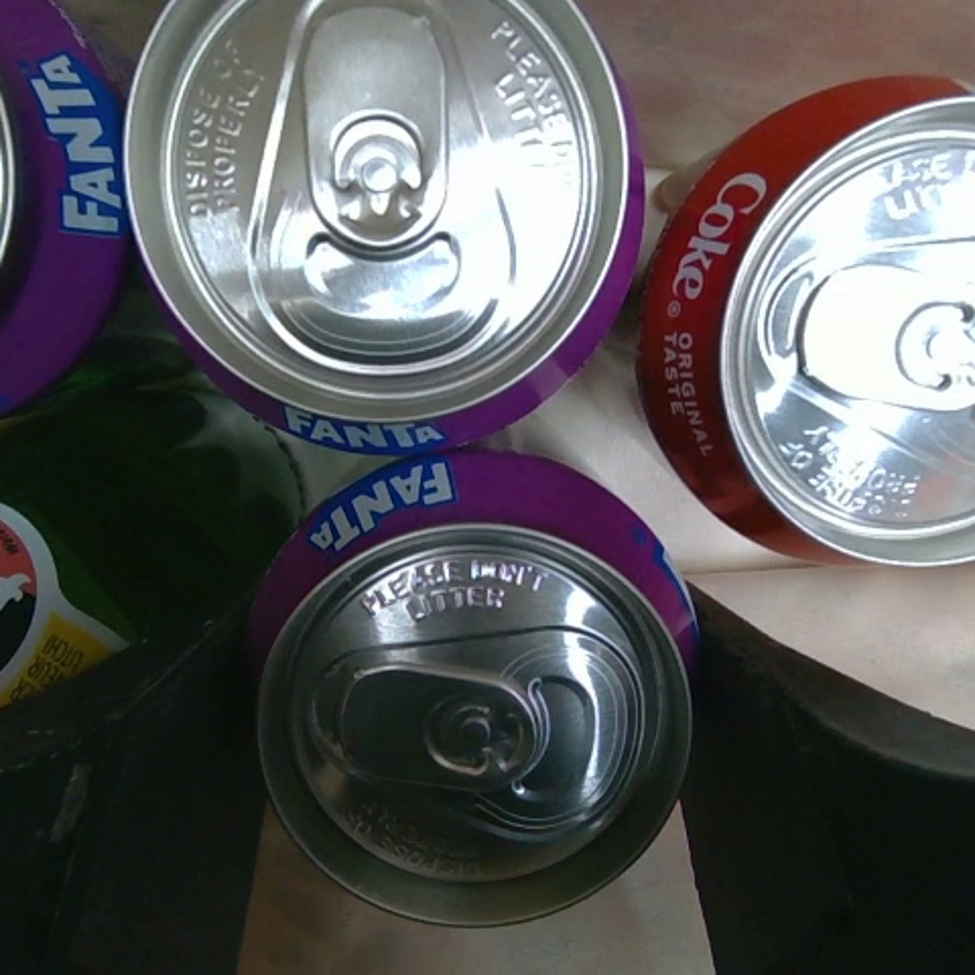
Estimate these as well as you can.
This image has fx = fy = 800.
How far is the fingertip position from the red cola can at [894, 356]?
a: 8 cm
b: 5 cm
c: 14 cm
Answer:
a: 8 cm
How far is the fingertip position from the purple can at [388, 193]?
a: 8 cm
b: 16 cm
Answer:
a: 8 cm
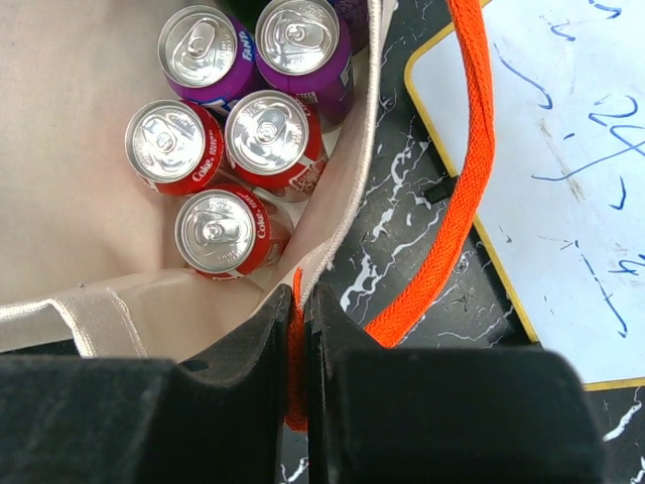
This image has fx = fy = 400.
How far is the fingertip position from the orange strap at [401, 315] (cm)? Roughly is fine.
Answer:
4 cm
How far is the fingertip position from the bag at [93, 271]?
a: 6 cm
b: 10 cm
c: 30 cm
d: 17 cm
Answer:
d: 17 cm
